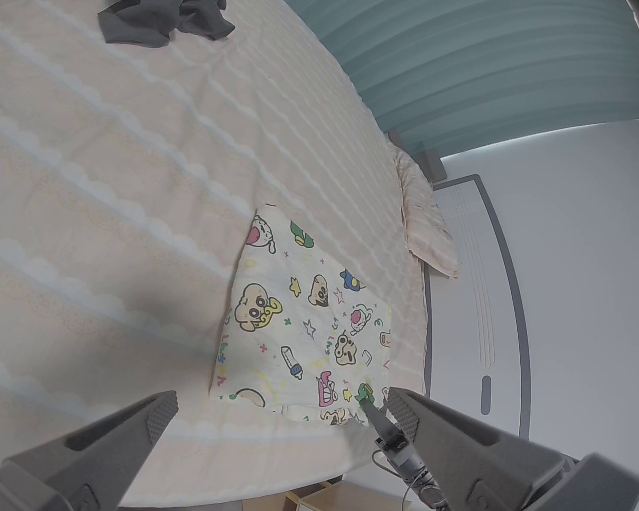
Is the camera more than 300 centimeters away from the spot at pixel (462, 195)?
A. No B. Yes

A.

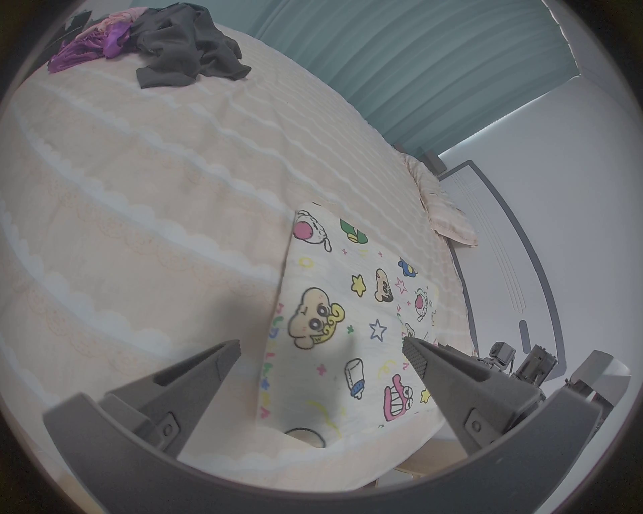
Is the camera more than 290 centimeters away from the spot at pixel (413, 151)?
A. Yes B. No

B.

